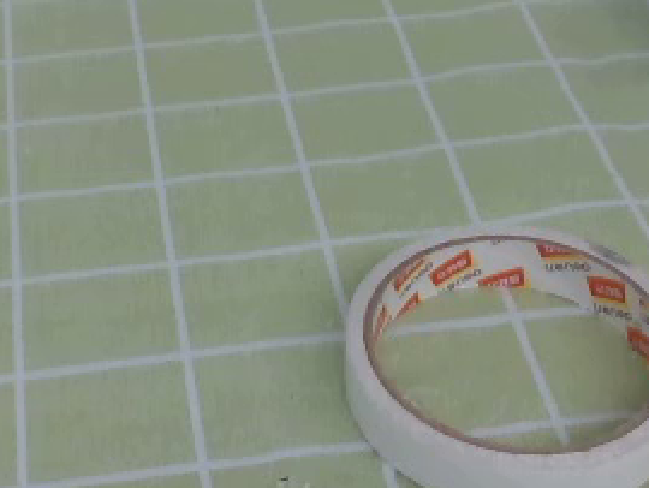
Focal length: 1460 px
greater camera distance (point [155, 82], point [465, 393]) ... point [155, 82]
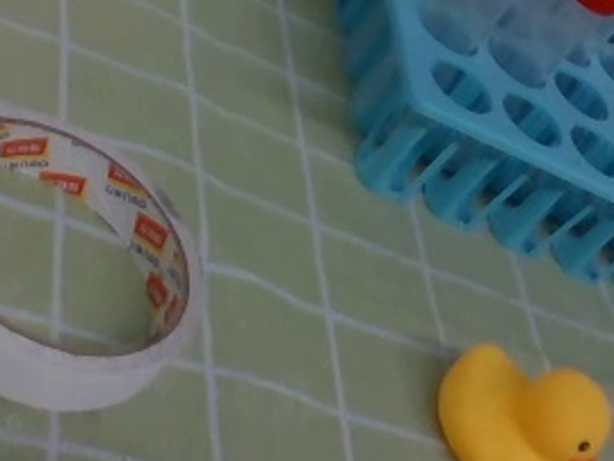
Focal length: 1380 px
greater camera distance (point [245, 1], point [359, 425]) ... point [245, 1]
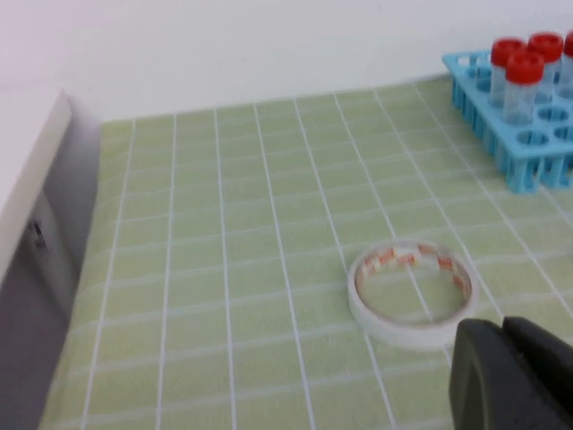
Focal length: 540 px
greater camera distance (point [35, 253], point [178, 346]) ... point [35, 253]
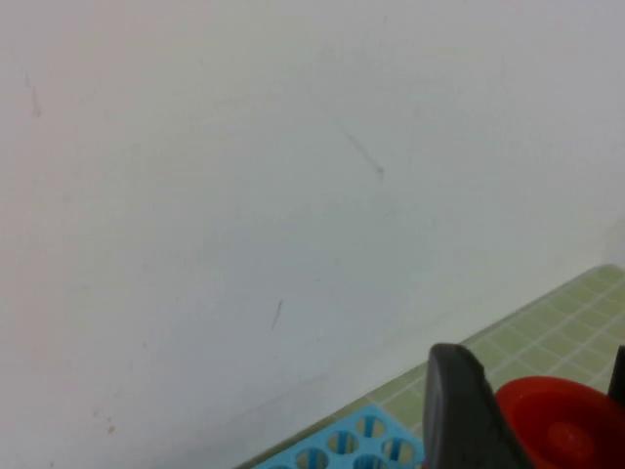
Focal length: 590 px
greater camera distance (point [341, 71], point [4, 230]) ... point [341, 71]
